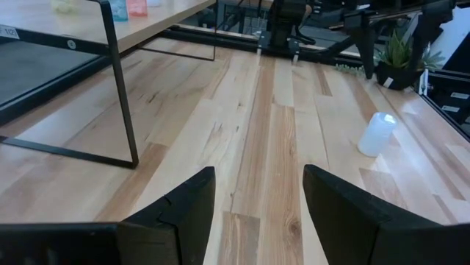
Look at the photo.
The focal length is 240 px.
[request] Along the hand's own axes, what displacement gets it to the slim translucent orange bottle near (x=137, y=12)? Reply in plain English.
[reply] Move 13.3 centimetres to the left, 9.8 centimetres up and 22.7 centimetres forward.
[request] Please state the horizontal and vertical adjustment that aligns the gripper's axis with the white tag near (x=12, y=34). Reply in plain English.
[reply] 20.9 centimetres to the left and 6.8 centimetres up.
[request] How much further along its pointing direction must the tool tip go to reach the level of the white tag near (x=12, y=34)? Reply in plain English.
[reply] I'd say 12.9 centimetres.
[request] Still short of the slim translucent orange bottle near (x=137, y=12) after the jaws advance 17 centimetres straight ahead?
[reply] yes
